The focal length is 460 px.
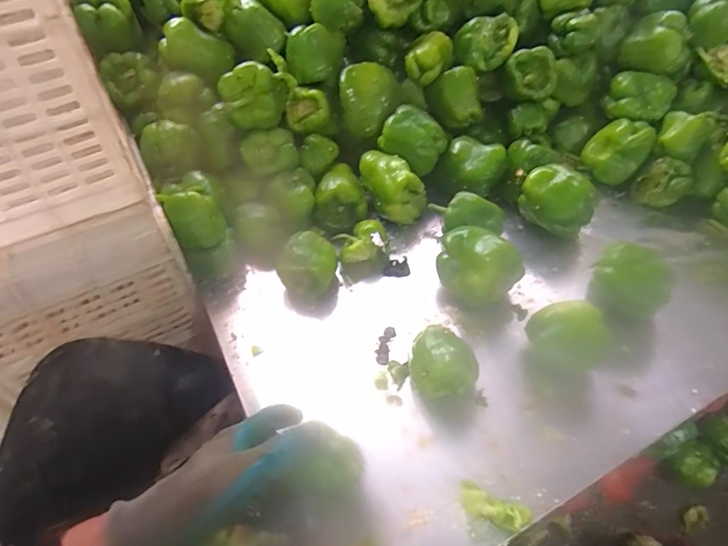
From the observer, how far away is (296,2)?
68.0 cm

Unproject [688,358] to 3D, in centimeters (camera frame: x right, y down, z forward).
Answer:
(39.3, 10.4, 55.4)

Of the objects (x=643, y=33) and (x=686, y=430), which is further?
(x=686, y=430)

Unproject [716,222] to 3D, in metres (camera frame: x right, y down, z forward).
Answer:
(0.540, -0.077, 0.700)

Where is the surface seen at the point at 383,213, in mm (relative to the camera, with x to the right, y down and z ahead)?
(30, -90, 688)

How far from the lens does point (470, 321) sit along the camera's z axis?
0.59m

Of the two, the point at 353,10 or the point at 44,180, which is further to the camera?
the point at 353,10

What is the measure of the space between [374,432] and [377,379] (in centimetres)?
6.3

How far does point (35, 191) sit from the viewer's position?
472 mm

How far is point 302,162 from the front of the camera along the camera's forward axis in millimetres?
696

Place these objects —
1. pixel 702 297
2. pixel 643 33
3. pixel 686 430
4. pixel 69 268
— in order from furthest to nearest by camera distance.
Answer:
pixel 686 430, pixel 643 33, pixel 702 297, pixel 69 268

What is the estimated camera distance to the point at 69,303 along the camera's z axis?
55.2 centimetres

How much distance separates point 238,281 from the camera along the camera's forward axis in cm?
63.6

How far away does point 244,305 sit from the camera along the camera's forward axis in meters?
0.61

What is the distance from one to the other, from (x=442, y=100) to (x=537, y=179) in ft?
0.63

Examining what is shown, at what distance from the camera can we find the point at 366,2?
0.70 m

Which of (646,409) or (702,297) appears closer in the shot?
(646,409)

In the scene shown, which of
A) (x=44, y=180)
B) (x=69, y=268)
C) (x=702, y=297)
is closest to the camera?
(x=44, y=180)

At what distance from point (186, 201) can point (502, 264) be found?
403 millimetres

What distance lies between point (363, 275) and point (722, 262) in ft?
1.71

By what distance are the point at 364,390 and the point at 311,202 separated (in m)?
0.28

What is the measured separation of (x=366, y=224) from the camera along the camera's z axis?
2.094ft

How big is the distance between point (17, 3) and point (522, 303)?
2.010ft
